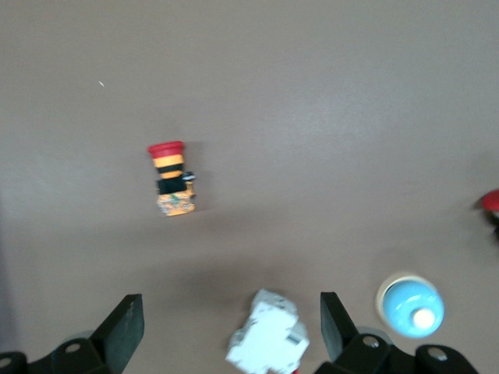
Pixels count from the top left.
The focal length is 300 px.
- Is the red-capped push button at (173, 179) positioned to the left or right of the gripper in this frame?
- I'd say left.
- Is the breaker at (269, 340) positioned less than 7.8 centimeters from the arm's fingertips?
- no
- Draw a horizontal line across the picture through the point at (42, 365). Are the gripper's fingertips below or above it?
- The gripper's fingertips appear above the point at (42, 365) in the picture.
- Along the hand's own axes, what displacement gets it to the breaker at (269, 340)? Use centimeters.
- In the end effector's own frame, reaching the breaker at (269, 340) takes a move of 3.1 centimeters to the right, 11.5 centimeters down and 13.6 centimeters forward.
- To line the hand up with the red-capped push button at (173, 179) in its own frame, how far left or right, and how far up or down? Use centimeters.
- The gripper should go 6.9 centimeters to the left and 5.1 centimeters up.
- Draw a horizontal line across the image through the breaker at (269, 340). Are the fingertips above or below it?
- The fingertips appear above the breaker at (269, 340) in the image.
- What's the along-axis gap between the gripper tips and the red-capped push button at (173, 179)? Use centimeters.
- About 15.9 centimeters along the axis.
